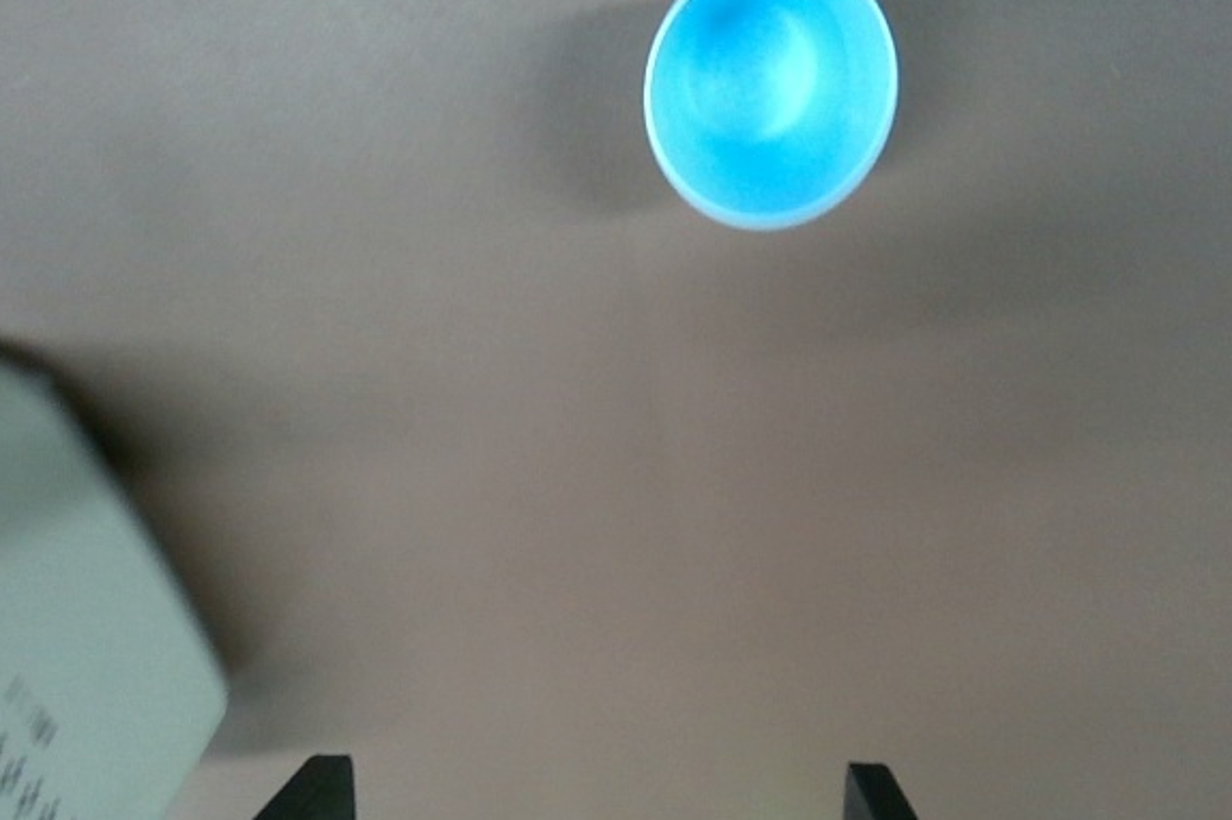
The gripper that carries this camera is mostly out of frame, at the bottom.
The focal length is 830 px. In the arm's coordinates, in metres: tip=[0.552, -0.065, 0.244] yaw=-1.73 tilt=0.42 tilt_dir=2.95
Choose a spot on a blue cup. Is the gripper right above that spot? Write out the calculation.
Blue cup: at (771, 69)
Where the gripper would land: (637, 356)
Gap right in the picture: about 0.055 m
Gap up in the picture: about 0.120 m
Picture right, in the arm's axes = (cos(yaw), sin(yaw)) = (cos(-1.73), sin(-1.73)) = (-0.159, -0.987)
Picture up, in the arm's axes = (-sin(yaw), cos(yaw)) = (0.987, -0.159)
Move = gap right * picture right + gap up * picture up = 0.055 * (-0.159, -0.987) + 0.120 * (0.987, -0.159) = (0.110, -0.073) m
New position = tip + move = (0.552, -0.065) + (0.110, -0.073) = (0.662, -0.138) m
Distance to move = sqrt(0.110^2 + (-0.073)^2) = 0.132 m
Lined up (within 0.02 m)? 0.132 >= 0.02, so no
